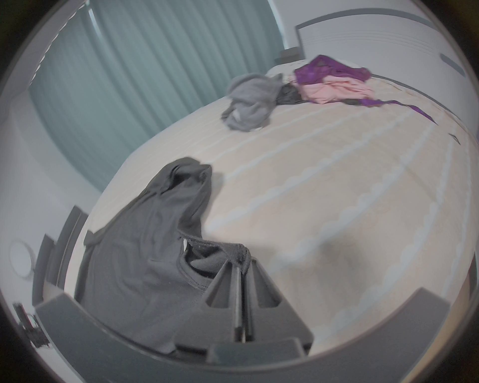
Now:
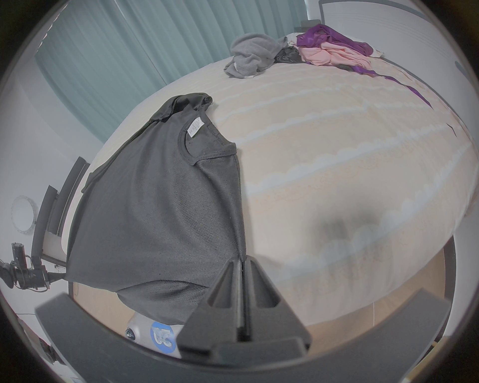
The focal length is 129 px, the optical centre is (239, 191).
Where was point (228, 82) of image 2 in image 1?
[233, 138]
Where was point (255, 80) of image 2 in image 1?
[266, 135]
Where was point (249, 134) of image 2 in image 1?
[299, 245]
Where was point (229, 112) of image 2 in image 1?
[255, 198]
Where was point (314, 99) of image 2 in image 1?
[354, 168]
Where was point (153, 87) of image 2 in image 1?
[145, 134]
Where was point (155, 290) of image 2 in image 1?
out of view
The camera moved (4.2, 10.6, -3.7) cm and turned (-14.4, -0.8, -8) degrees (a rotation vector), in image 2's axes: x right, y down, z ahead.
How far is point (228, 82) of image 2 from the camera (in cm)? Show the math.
Same point in image 1: (233, 138)
Lens distortion: too large to triangulate
Depth ≈ 30.0 cm
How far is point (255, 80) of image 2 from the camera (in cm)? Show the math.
Same point in image 1: (266, 135)
Lens distortion: too large to triangulate
Depth ≈ 25.6 cm
